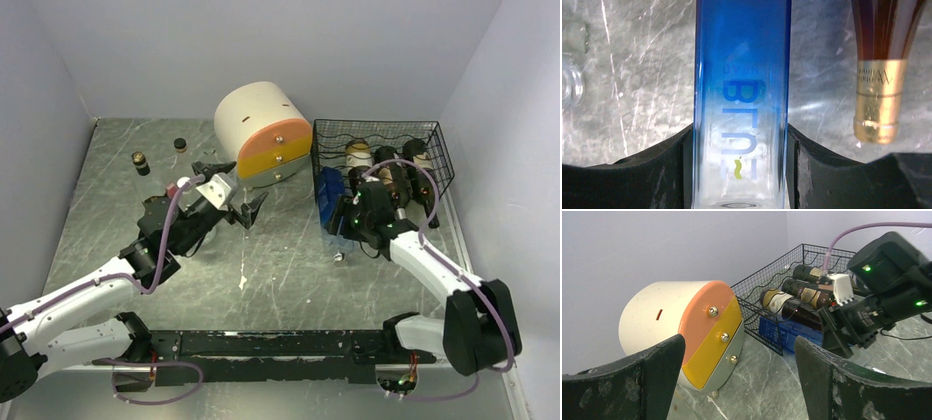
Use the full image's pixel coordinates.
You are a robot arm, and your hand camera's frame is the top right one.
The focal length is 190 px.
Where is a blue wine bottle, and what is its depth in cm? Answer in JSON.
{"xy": [741, 65], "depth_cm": 11.6}
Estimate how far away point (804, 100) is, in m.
0.198
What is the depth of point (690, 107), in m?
0.251
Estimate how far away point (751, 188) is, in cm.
11.4
